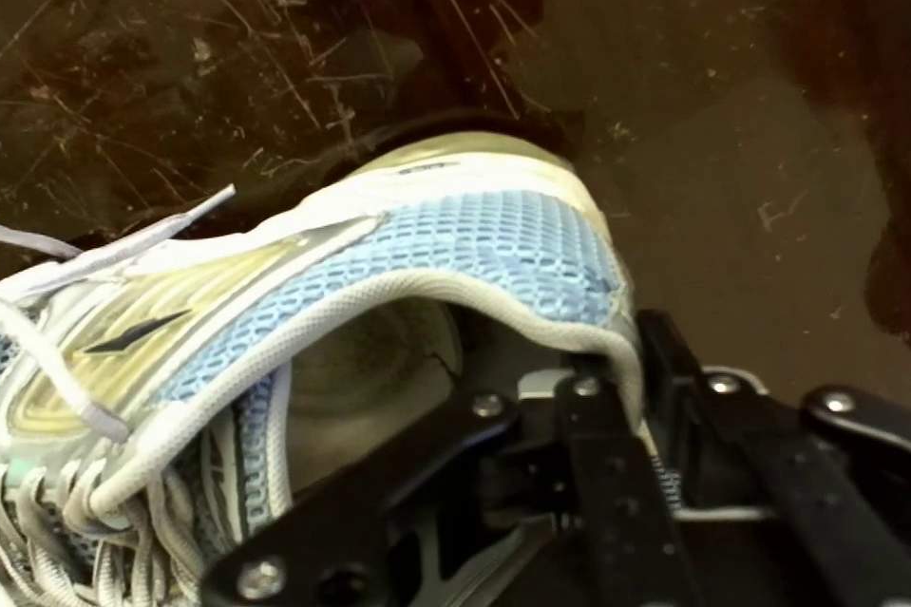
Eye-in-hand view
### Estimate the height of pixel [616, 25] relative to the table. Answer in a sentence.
It's 0.0 inches up.

